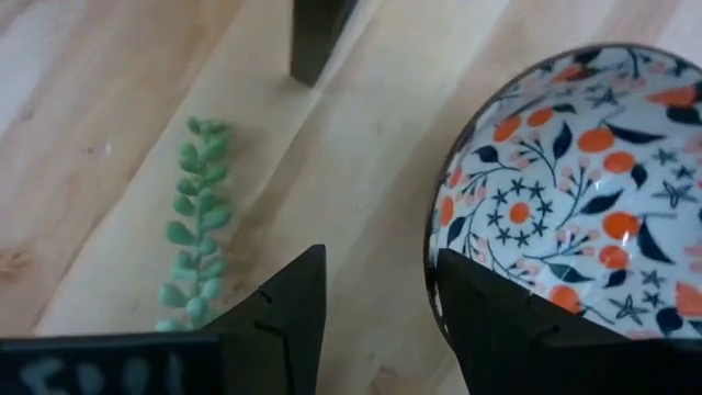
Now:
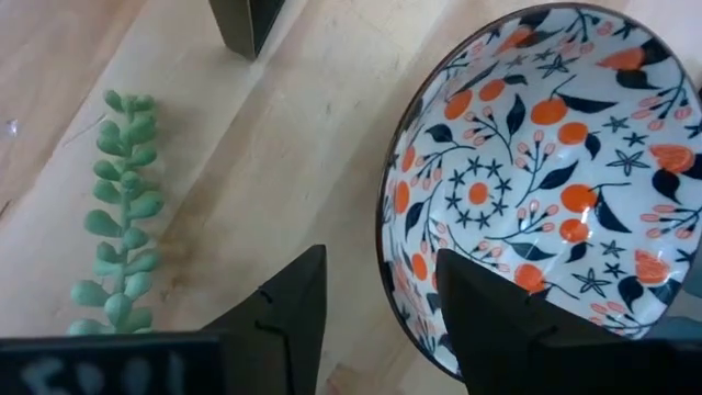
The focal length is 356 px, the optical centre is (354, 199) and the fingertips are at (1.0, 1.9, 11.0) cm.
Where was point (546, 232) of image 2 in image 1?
[585, 255]
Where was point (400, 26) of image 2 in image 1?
[446, 54]
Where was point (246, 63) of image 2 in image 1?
[306, 88]
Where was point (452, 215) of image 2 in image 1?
[492, 231]
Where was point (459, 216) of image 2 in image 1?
[499, 233]
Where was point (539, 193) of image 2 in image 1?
[580, 218]
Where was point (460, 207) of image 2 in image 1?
[500, 225]
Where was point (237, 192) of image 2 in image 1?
[295, 205]
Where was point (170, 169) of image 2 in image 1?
[238, 184]
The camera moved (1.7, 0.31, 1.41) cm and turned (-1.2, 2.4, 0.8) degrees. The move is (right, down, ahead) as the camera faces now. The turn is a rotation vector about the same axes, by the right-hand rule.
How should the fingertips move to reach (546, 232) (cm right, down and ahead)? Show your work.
In image 1: (585, 255)
Lens distortion: small
Without the rotation = (585, 255) rotated by (1.2, -2.4, -0.8) degrees = (564, 243)
Disparity in x = 564 - 546 = 18 px
Pixels from centre = 564 - 354 = 210 px
Depth = (focal length × move right - pixels from centre × move ahead) / disparity = (356 × 1.7 - 210 × 1.41) / 18 = (605.2 - 296.1) / 18 = 309.1 / 18 = 17.2 cm
Right of the camera = (x - centre x) × depth / focal length = (546 - 354) × 17.2 / 356 = 9.3 cm
Down from the camera = (y - centre y) × depth / focal length = (232 - 199) × 17.2 / 356 = 1.6 cm
Offset = (right, down, depth) - fingertips = (9.3, 1.6, 17.2) - (1.0, 1.9, 11.0) = (8.3, -0.3, 6.2) cm
Between the fingers? no
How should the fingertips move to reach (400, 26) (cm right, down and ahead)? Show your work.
In image 1: (446, 54)
Lens distortion: small
Without the rotation = (446, 54) rotated by (1.2, -2.4, -0.8) degrees = (429, 46)
Disparity in x = 429 - 400 = 29 px
Pixels from centre = 429 - 354 = 75 px
Depth = (focal length × move right - pixels from centre × move ahead) / disparity = (356 × 1.7 - 75 × 1.41) / 29 = (605.2 - 105.75) / 29 = 499.45 / 29 = 17.2 cm
Right of the camera = (x - centre x) × depth / focal length = (400 - 354) × 17.2 / 356 = 2.2 cm
Down from the camera = (y - centre y) × depth / focal length = (26 - 199) × 17.2 / 356 = -8.4 cm
Offset = (right, down, depth) - fingertips = (2.2, -8.4, 17.2) - (1.0, 1.9, 11.0) = (1.2, -10.3, 6.2) cm
Between the fingers? no
